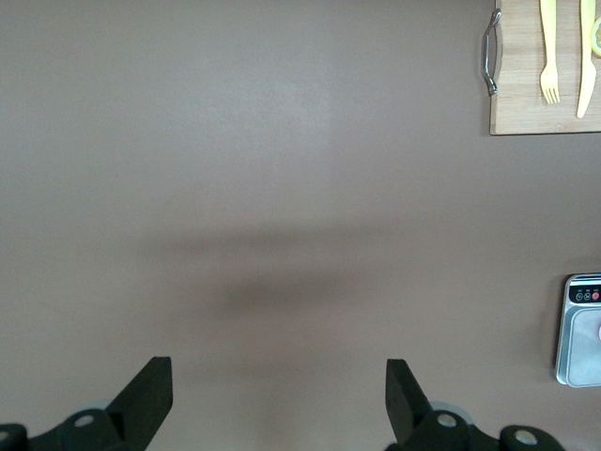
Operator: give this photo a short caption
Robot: robot gripper over a nearly bare table
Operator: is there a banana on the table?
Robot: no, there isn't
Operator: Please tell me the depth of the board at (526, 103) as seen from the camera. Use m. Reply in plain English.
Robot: It's about 0.552 meters away.
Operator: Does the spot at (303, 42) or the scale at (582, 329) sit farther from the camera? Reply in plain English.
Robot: Looks like the scale at (582, 329).
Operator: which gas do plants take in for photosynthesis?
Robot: carbon dioxide
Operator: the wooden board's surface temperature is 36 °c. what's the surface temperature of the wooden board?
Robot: 36 °c
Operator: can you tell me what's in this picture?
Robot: a mostly empty pale tabletop with black gripper fingers at the bottom, a wooden board with a light-colored fork and knife at the top right, and a silver device with a button panel at the right edge.
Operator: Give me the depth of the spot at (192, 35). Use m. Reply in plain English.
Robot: It's about 0.505 meters away.
